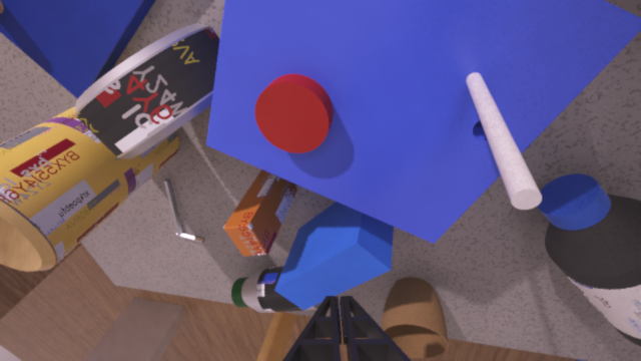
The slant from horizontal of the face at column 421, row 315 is 89 deg.
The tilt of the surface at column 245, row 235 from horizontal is 0 deg.
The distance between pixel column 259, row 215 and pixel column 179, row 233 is 164 millimeters.
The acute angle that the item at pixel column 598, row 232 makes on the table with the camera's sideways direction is 42 deg.
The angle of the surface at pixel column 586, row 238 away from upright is 55 deg.
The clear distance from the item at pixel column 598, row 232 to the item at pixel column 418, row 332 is 95 millimeters.
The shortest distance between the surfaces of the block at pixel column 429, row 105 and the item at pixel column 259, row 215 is 46 millimeters.
